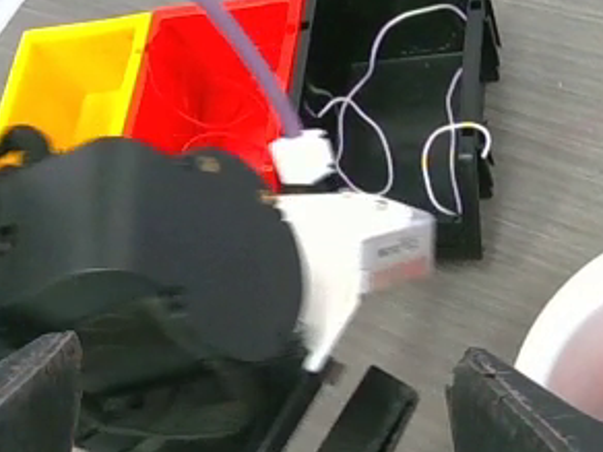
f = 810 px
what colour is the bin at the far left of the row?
yellow
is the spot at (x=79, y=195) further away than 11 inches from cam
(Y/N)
N
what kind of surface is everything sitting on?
grey wood-grain surface
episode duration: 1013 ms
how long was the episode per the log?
The episode lasted 1013 ms.
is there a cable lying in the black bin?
Yes, a thin pale cable is lying in it.
